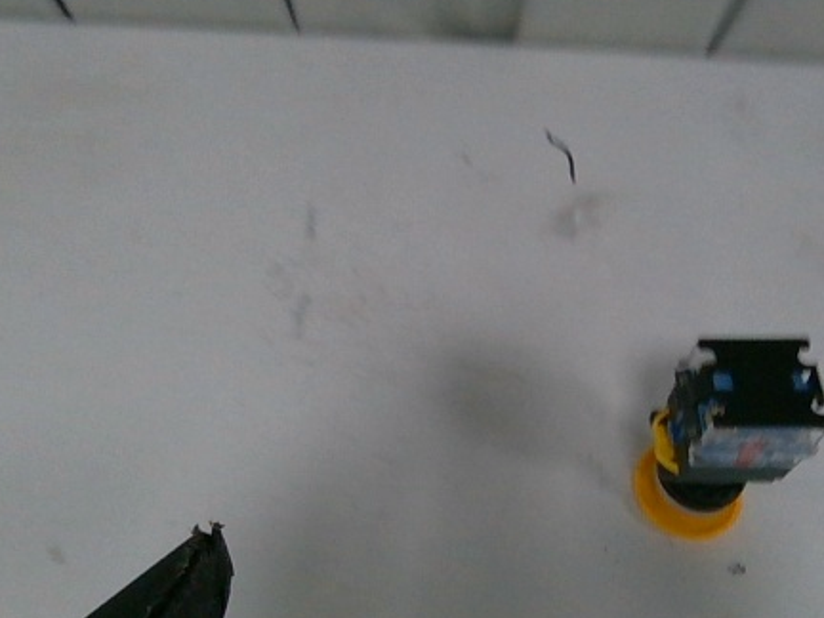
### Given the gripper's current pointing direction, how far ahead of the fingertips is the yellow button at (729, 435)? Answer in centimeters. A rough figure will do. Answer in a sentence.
In the gripper's forward direction, the gap from the tips to the yellow button at (729, 435) measures 11cm.

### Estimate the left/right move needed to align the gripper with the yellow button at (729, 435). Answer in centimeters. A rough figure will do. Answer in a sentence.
To line the gripper up with the yellow button at (729, 435), it needs to move 7cm to the right.

